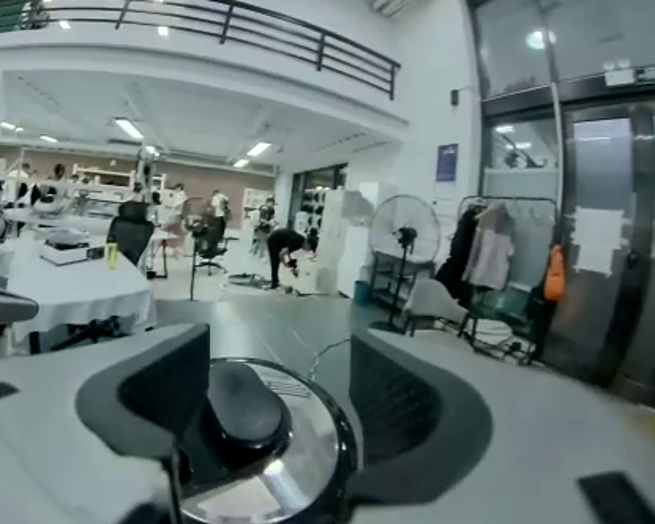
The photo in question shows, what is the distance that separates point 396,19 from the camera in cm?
280.9

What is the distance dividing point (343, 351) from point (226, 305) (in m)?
1.41

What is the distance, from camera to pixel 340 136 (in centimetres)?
398.8

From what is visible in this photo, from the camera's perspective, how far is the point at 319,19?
2.30m

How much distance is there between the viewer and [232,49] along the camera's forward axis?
171.1 cm

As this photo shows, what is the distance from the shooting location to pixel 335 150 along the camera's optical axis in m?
4.50

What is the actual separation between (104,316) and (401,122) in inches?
149.01

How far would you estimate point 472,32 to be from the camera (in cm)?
213.4

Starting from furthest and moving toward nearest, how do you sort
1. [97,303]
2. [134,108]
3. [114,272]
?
[134,108] > [114,272] > [97,303]

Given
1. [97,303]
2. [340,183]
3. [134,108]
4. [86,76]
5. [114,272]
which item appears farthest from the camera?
[340,183]

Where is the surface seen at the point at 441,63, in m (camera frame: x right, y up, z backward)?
(1.657, 2.512, -2.438)

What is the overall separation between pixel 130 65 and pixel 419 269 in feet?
13.01

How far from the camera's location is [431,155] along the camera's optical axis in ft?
9.27

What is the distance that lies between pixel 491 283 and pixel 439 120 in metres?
2.02

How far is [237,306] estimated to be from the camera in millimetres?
2625

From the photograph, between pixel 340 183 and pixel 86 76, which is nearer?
pixel 86 76

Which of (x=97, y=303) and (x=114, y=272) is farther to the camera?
(x=114, y=272)

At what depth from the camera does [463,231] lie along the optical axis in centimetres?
228.0

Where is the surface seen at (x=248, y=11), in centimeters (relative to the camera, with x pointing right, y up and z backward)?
(-83.6, 301.9, -181.1)

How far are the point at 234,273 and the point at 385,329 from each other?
2.94 m

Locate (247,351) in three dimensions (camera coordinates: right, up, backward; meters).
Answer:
(-0.625, -0.742, -1.854)

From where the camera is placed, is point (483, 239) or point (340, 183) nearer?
point (483, 239)

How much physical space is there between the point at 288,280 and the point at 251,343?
251.4 cm
